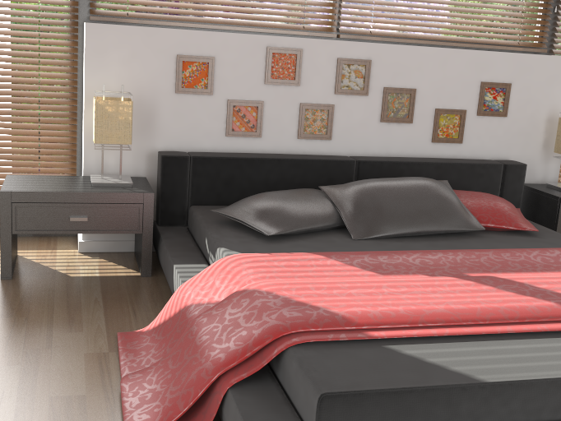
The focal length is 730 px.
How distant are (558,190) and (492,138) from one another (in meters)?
0.49

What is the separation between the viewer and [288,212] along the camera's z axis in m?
3.34

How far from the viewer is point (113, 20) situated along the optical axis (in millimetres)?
3917

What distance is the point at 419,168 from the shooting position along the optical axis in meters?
4.13

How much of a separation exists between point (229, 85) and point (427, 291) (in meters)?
1.84

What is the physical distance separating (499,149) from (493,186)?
0.30 m

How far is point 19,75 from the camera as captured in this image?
3860 millimetres

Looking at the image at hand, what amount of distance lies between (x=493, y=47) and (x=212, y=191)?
6.75ft

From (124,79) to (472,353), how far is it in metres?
2.36

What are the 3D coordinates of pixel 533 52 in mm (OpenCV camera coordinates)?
(1624, -1018, 4711)

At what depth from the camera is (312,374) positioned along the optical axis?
1.95m

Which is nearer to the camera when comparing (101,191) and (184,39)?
(101,191)

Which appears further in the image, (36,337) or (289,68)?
(289,68)

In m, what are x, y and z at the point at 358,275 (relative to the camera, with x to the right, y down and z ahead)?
(0.29, 0.24, 2.75)

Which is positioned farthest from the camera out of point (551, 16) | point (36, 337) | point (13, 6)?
point (551, 16)

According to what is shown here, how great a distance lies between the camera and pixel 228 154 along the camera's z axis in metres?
3.84

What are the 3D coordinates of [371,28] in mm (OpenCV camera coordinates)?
(539, -1082, 4331)

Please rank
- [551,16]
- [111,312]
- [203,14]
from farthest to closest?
[551,16] > [203,14] > [111,312]

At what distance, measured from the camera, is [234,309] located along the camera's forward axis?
2.40 metres

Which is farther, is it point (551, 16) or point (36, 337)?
point (551, 16)

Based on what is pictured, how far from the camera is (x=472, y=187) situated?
13.9 ft

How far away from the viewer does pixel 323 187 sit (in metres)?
3.63

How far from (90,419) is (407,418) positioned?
3.19ft
